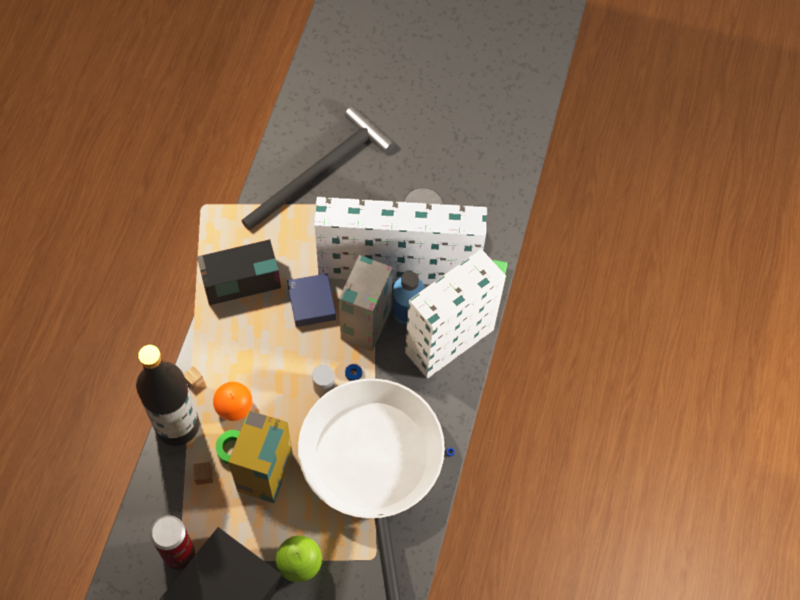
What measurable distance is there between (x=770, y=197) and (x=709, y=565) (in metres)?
0.936

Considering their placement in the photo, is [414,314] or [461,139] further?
[461,139]

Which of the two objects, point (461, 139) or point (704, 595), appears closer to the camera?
point (461, 139)

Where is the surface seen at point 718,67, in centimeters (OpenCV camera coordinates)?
(81.6, -59.6, 322.5)

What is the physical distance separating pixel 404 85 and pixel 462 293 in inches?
23.43

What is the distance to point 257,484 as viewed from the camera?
1994 mm

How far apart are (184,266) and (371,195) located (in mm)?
776

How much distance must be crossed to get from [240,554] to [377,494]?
0.813 feet

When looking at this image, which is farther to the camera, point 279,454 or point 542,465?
point 542,465

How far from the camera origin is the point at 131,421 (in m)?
2.776

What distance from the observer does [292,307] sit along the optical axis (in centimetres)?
219.0

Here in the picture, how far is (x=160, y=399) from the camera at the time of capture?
1.927 metres

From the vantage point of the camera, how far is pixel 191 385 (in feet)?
7.019

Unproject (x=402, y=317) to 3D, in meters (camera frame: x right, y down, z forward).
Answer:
(0.004, 0.030, 2.186)

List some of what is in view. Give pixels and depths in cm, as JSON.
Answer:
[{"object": "cylinder", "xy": [323, 379], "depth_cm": 210.6}, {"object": "can", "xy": [172, 542], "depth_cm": 189.9}]

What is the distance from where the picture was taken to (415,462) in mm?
2098

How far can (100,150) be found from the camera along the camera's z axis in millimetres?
3073

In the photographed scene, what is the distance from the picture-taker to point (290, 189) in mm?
2294
